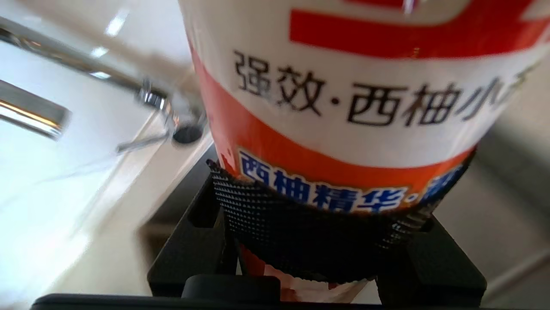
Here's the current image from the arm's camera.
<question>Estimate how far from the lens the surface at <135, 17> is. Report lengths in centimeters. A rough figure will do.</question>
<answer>37cm</answer>
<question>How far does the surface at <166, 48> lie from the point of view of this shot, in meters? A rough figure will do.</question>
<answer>0.42m</answer>
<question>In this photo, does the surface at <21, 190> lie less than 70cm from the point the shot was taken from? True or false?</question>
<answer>true</answer>
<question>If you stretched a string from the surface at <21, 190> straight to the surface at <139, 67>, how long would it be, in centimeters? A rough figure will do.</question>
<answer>31cm</answer>
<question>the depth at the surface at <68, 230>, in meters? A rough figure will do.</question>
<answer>0.59m</answer>
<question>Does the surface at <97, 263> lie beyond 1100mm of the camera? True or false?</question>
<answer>false</answer>
